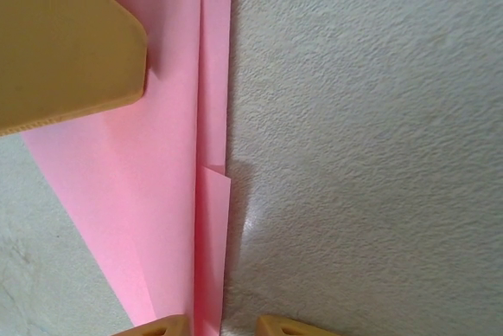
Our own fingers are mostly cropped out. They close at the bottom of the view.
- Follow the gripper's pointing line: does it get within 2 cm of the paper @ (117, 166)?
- nope
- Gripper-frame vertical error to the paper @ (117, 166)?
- up by 3.6 cm
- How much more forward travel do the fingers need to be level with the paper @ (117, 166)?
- 2.9 cm
